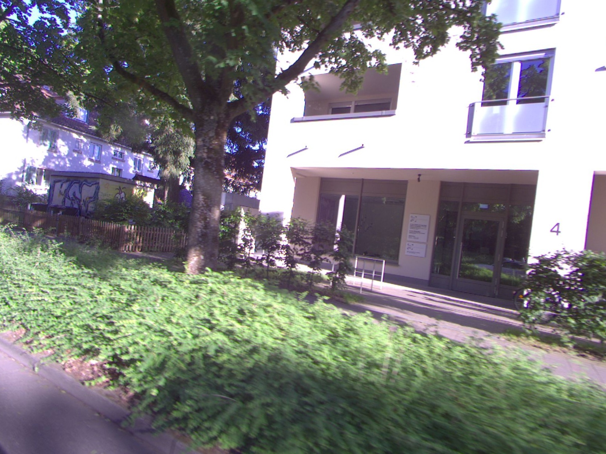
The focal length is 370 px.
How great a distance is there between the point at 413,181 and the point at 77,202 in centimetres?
1584

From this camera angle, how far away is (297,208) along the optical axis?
16109mm

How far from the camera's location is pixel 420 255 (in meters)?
13.3

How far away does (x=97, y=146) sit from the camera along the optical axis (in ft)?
101

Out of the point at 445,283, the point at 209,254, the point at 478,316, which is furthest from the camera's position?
the point at 445,283

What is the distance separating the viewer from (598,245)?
10806 millimetres

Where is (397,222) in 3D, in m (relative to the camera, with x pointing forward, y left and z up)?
(17.15, -4.30, 0.19)

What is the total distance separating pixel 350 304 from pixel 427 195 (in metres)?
7.12

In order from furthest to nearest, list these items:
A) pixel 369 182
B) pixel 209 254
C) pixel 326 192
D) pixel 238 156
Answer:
pixel 238 156, pixel 326 192, pixel 369 182, pixel 209 254

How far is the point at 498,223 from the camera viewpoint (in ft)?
40.2

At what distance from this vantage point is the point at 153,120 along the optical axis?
561cm

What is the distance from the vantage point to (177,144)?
17357mm

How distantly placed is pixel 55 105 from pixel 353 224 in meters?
12.9

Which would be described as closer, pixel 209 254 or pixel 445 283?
pixel 209 254

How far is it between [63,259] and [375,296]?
21.9ft

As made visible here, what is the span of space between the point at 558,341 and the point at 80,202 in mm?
19475

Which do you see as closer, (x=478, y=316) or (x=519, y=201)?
(x=478, y=316)

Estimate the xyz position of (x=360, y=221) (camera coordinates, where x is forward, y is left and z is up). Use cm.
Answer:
(1801, -278, 23)

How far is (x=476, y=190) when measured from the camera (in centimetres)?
1266

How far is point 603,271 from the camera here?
578 cm

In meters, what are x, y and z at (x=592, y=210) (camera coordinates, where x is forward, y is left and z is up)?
(10.95, -8.37, 0.47)

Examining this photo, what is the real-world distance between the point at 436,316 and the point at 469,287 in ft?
18.8

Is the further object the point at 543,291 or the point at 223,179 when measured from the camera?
the point at 543,291
